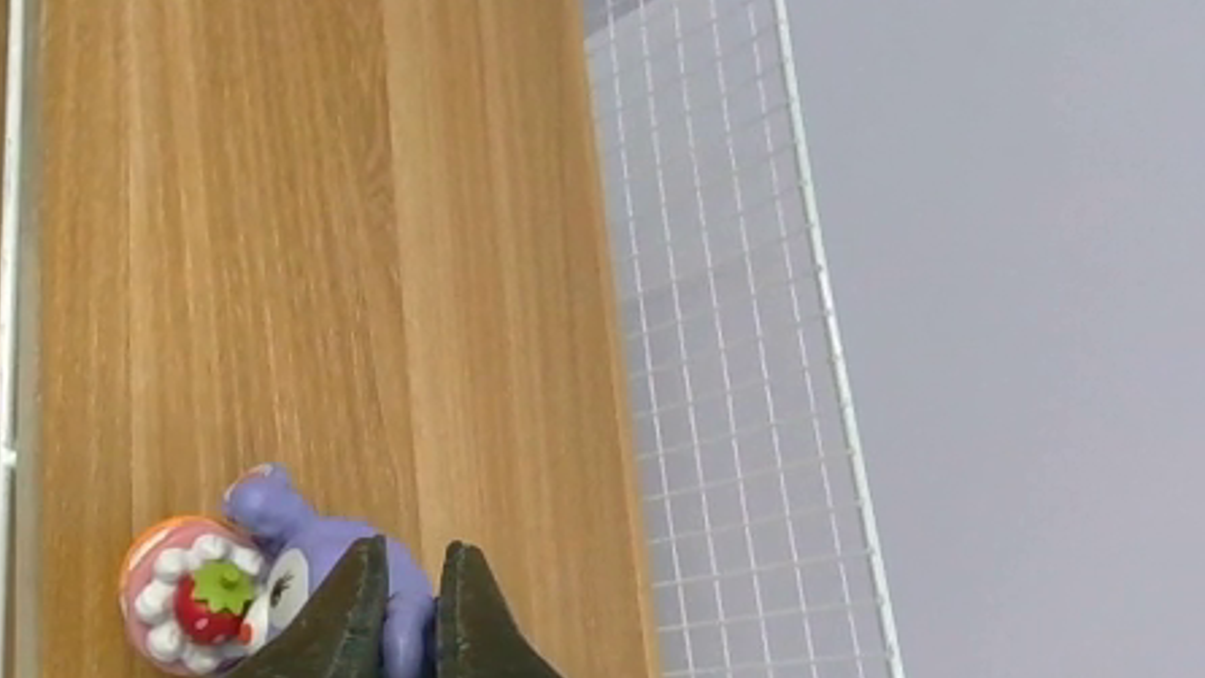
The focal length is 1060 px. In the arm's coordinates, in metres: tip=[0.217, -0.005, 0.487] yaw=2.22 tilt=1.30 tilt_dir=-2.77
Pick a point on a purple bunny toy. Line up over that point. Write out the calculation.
Purple bunny toy: at (279, 525)
Spot straight below the gripper: (243, 600)
Error right in the picture ≈ 0.002 m
Error up in the picture ≈ 0.012 m
Picture right, in the arm's axes = (cos(yaw), sin(yaw)) = (cos(2.22), sin(2.22)) = (-0.605, 0.797)
Picture up, in the arm's axes = (-sin(yaw), cos(yaw)) = (-0.797, -0.605)
Move = error right · picture right + error up · picture up = 0.002 · (-0.605, 0.797) + 0.012 · (-0.797, -0.605) = (-0.011, -0.006) m
New position = tip + move = (0.217, -0.005) + (-0.011, -0.006) = (0.206, -0.011) m
Length of the move = √((-0.011)² + (-0.006)²) = 0.013 m
Lined up to begin with (within 0.02 m)? 0.013 < 0.02, so yes
